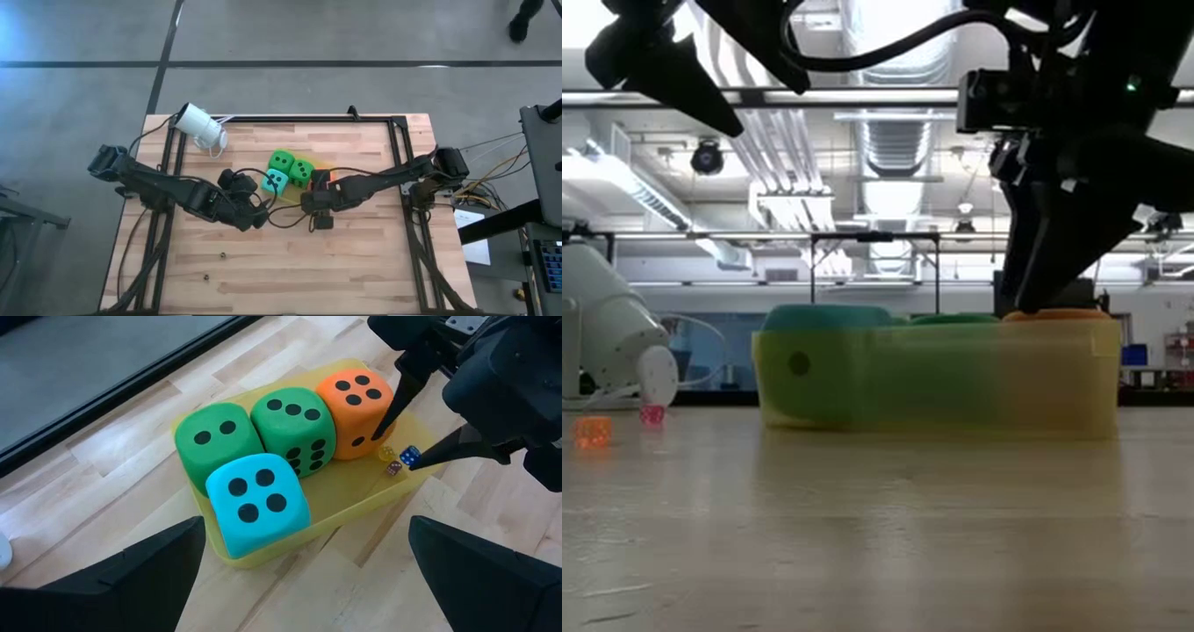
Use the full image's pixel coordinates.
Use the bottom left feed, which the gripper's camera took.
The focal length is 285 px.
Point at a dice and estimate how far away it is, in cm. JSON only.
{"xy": [291, 429], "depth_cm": 29.0}
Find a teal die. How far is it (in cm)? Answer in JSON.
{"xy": [257, 501], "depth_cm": 24.2}
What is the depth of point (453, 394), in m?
0.164
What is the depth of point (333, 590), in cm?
28.7
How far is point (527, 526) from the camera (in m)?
0.320
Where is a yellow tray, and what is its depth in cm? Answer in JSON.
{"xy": [351, 495], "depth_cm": 34.1}
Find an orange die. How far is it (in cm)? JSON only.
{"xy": [356, 400], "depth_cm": 30.9}
